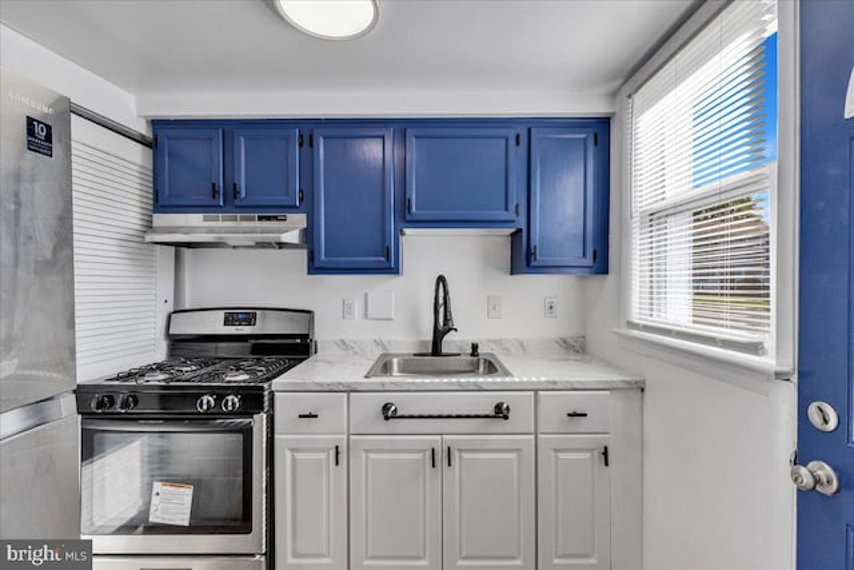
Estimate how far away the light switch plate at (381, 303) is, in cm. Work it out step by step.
Edges: (364, 305), (395, 305)
True size ≈ 17.7 cm
Apparent size = 395 − 364 = 31 px
Focal length ≈ 410 px
Distance = focal length × true size ÷ apparent size = 410 × 17.7 ÷ 31 = 234.1 cm
